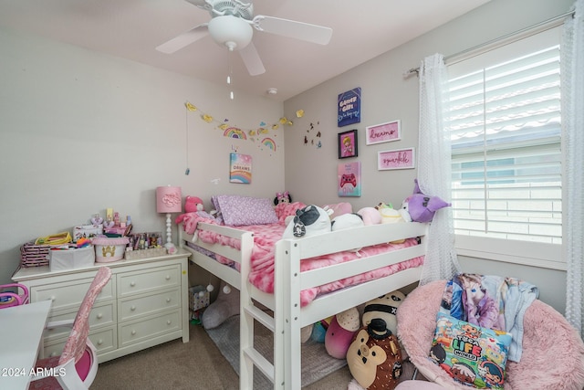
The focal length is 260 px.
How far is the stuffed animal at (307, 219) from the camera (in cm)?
139.2
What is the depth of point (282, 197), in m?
3.279
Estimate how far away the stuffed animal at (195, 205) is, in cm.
256.4
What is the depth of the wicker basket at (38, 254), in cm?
183.8
